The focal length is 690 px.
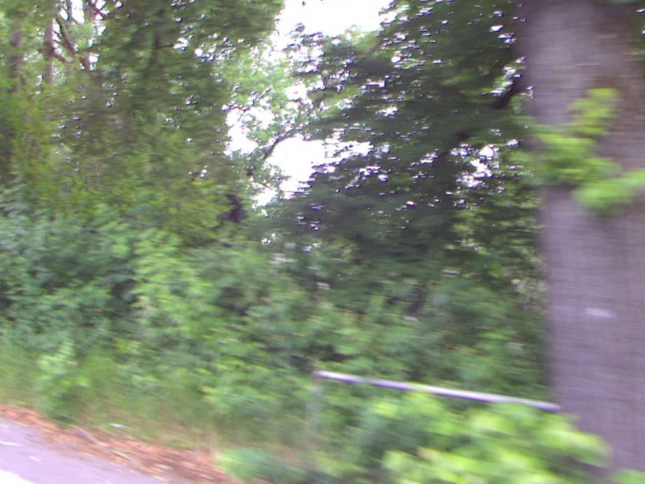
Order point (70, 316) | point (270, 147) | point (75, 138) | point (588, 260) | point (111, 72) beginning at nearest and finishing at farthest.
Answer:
point (588, 260), point (70, 316), point (111, 72), point (75, 138), point (270, 147)

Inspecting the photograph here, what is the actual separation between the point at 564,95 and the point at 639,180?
0.58m

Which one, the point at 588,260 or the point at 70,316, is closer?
the point at 588,260

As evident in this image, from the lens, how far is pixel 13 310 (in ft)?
20.9

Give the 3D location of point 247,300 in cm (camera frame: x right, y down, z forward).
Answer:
(-60, 44, 543)

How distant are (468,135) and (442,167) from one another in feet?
1.55

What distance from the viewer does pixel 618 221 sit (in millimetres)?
3304

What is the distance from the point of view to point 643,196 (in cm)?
330

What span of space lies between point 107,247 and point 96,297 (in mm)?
742

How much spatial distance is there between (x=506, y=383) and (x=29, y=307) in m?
4.38

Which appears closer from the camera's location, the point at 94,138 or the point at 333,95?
the point at 333,95

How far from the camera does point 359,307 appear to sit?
19.5 ft

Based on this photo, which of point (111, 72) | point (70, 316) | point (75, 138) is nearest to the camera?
point (70, 316)

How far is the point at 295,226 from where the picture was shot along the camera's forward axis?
682 centimetres

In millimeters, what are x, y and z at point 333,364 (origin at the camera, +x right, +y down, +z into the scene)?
(79, 854, 5017)

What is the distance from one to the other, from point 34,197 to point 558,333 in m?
6.73

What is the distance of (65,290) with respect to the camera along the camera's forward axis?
688cm

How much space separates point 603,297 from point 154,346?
381cm

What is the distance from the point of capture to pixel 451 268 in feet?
19.3

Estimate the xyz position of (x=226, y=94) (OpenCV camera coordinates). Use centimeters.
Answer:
(-108, -158, 776)

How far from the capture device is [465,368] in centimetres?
484

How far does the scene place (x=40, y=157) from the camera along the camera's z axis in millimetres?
10782

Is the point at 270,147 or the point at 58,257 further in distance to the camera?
the point at 270,147
